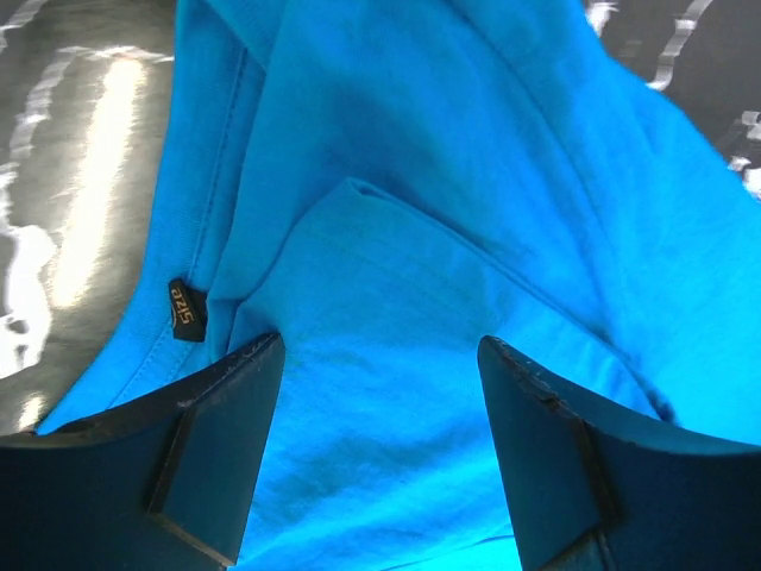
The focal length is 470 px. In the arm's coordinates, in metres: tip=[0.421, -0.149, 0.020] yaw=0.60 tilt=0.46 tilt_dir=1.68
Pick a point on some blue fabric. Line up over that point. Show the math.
Blue fabric: pixel (400, 181)
Going straight down, the gripper lands at: (373, 341)
Offset right in the picture ≈ 0.008 m
Offset up in the picture ≈ 0.053 m
Picture right, in the arm's axes = (cos(yaw), sin(yaw)) = (cos(0.60), sin(0.60)) = (0.825, 0.565)
Picture up, in the arm's axes = (-sin(yaw), cos(yaw)) = (-0.565, 0.825)
Move = offset right * picture right + offset up * picture up = 0.008 * (0.825, 0.565) + 0.053 * (-0.565, 0.825) = (-0.023, 0.048) m
New position = tip + move = (0.421, -0.149) + (-0.023, 0.048) = (0.398, -0.101) m
Length of the move = sqrt((-0.023)^2 + 0.048^2) = 0.053 m
Already lined up (within 0.02 m)? 0.053 >= 0.02, so no
